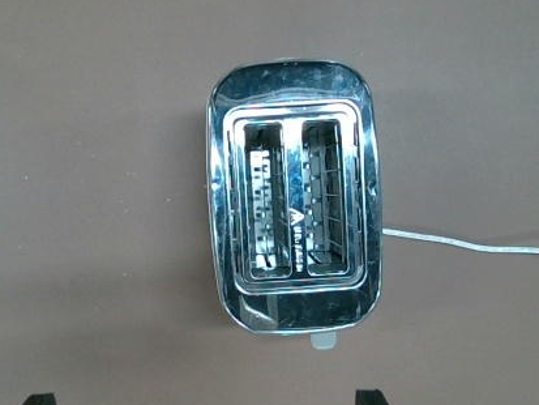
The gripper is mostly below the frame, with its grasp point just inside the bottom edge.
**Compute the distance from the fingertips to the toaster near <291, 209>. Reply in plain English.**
Looks like 30.2 centimeters.

